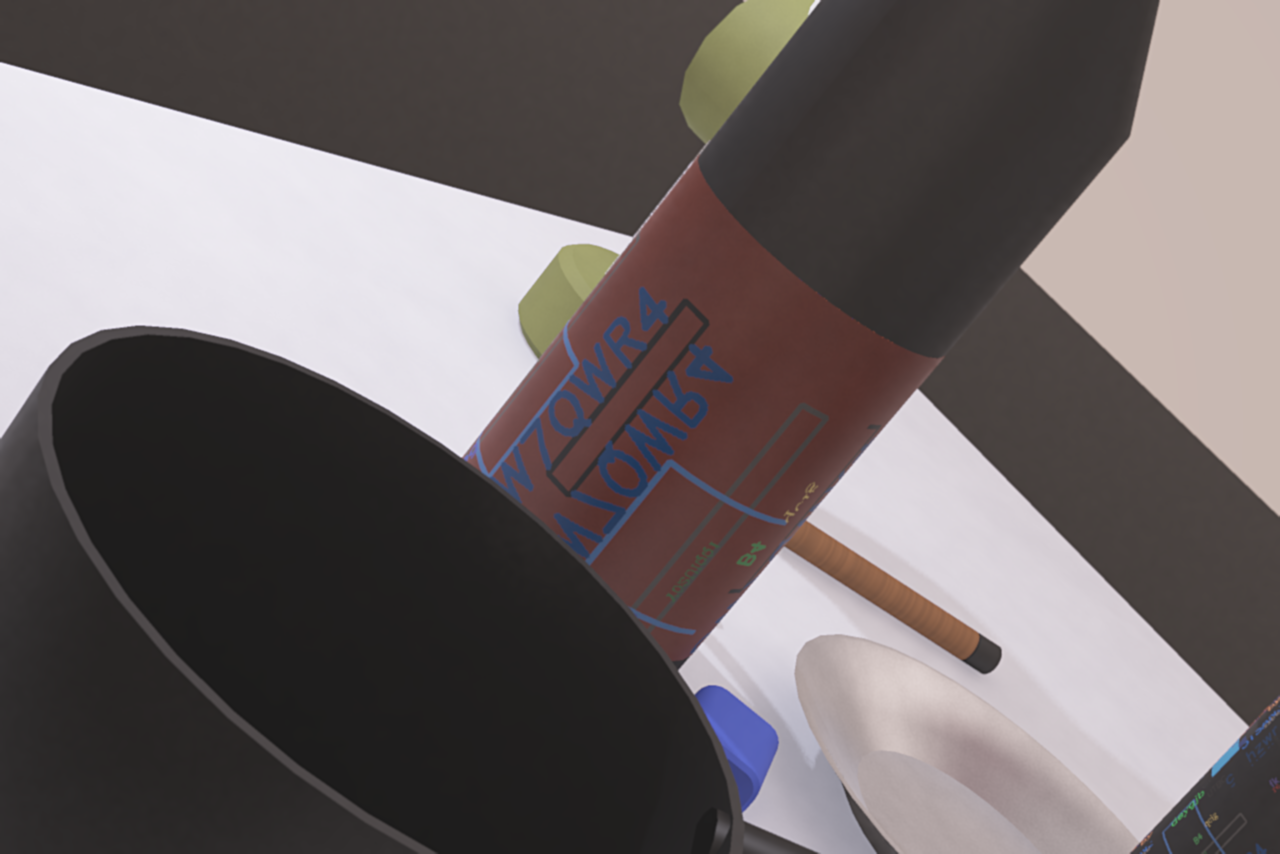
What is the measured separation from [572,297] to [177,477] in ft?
1.37

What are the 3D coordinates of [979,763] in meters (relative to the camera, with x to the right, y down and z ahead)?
(0.121, 0.120, 0.927)

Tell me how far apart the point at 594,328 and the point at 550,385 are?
0.068 feet

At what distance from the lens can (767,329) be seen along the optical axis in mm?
683

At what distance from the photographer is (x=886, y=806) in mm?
854

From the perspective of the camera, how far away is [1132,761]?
3.535 feet

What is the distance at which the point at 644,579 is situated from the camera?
2.329 ft

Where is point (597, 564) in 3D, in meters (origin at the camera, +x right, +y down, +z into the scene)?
(-0.012, 0.038, 0.708)

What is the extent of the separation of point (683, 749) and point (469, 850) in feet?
0.22

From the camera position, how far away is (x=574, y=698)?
1.950ft

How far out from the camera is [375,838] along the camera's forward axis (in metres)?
0.44

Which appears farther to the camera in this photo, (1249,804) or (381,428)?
(1249,804)

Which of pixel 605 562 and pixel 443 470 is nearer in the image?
pixel 443 470

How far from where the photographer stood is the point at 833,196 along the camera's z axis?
67.2cm

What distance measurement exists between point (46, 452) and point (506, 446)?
0.26m

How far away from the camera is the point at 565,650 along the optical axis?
597 millimetres

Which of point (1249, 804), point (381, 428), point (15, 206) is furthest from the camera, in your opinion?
point (15, 206)

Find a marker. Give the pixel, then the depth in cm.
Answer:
(895, 598), 101.8 cm
